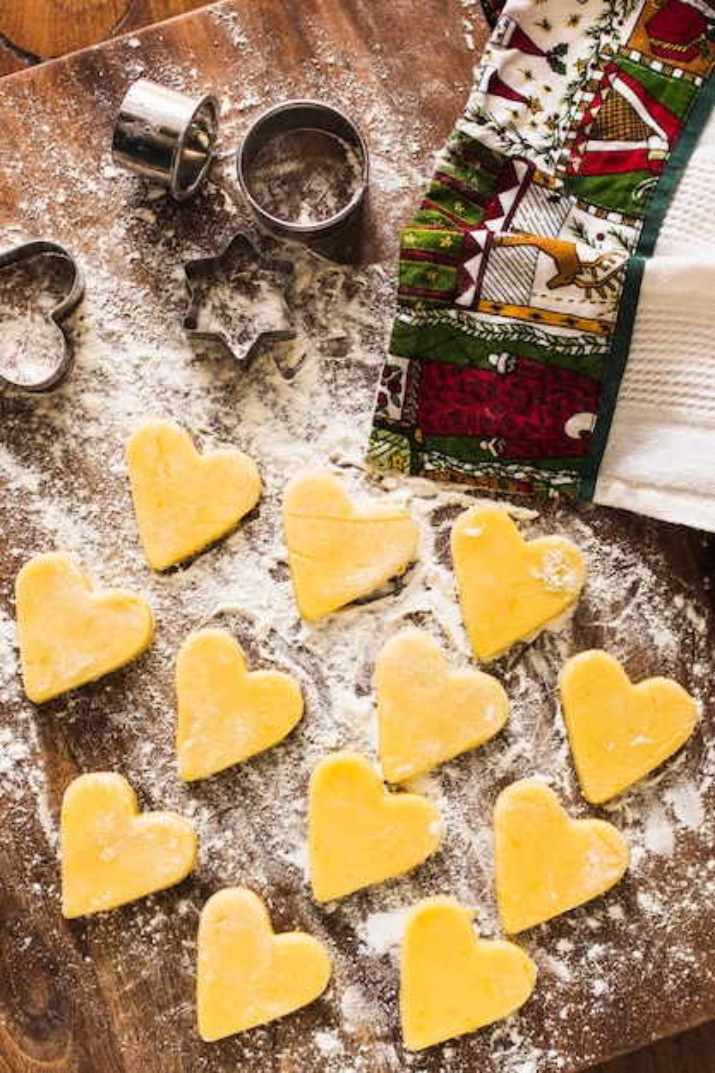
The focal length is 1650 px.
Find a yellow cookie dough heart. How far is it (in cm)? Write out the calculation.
Pixel: (549, 856)
Endpoints: (508, 787), (578, 904)
Size in the image = √((578 - 508)² + (904 - 787)²) = 136 px
Real size ≈ 5.4 cm
Distance = focal length · real size / size in the image = 1650 · 5.4 / 136 = 65.5 cm
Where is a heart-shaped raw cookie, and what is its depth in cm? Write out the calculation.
Pixel: (251, 965)
Endpoints: (228, 888), (266, 1022)
Size in the image = √((266 - 228)² + (1022 - 888)²) = 139 px
Real size ≈ 5.4 cm
Distance = focal length · real size / size in the image = 1650 · 5.4 / 139 = 64.1 cm
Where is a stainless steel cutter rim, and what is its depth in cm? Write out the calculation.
Pixel: (302, 122)
Endpoints: (294, 100), (314, 237)
Size in the image = √((314 - 294)² + (237 - 100)²) = 138 px
Real size ≈ 5.6 cm
Distance = focal length · real size / size in the image = 1650 · 5.6 / 138 = 67.0 cm
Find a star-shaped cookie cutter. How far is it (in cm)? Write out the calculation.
Pixel: (239, 302)
Endpoints: (227, 245), (249, 362)
Size in the image = √((249 - 227)² + (362 - 245)²) = 119 px
Real size ≈ 4.8 cm
Distance = focal length · real size / size in the image = 1650 · 4.8 / 119 = 66.6 cm
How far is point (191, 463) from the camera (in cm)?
66.6
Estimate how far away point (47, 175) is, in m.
0.685
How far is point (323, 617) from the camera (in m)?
0.672
